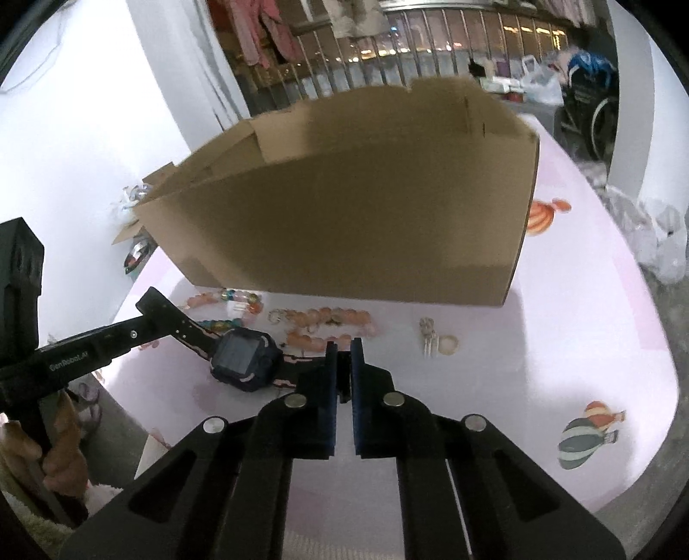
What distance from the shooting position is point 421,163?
10.0 centimetres

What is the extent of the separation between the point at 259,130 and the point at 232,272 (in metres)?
0.23

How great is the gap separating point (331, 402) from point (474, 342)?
0.11 metres

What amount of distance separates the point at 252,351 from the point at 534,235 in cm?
24.1

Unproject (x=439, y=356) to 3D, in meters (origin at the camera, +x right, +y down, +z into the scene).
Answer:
(0.060, 0.043, 0.149)

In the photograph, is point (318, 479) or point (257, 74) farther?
point (257, 74)

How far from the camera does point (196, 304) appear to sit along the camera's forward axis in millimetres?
244

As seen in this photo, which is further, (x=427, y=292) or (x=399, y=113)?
(x=399, y=113)

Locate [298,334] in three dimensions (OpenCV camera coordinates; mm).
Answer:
(-31, 35, 187)

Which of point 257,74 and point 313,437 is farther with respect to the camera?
point 257,74

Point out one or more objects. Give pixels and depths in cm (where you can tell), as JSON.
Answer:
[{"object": "small metal trinket", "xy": [427, 338], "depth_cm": 15.9}, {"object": "ring", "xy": [449, 345]}, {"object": "watch", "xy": [246, 360], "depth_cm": 15.5}]

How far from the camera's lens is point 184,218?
176 millimetres

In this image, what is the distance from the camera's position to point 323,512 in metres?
0.11

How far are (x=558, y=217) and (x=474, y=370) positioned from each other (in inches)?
7.22

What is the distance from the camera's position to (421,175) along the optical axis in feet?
0.34

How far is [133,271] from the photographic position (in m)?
0.98

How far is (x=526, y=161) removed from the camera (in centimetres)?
8.2

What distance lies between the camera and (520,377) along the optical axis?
0.12 meters
